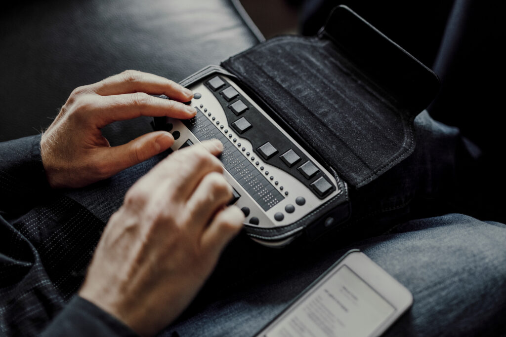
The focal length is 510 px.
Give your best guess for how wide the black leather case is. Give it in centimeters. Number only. 22.3
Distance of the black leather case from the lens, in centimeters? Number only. 48.1
